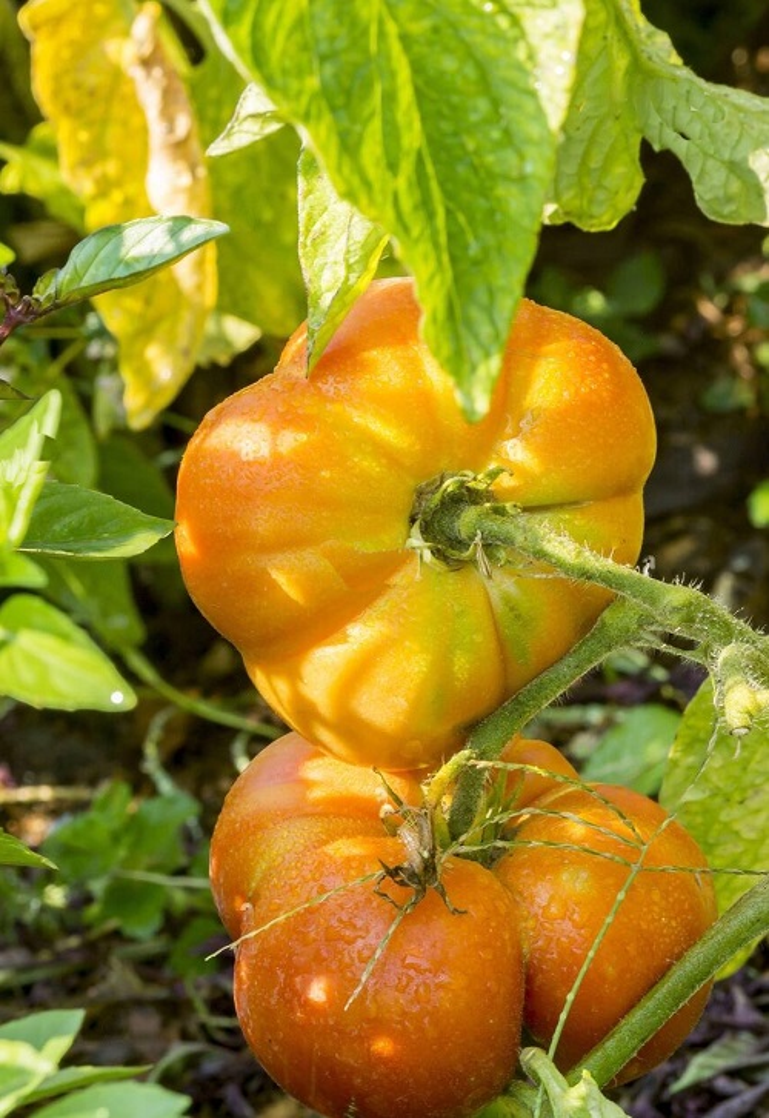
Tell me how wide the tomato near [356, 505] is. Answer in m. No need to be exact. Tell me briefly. 0.10 meters wide.
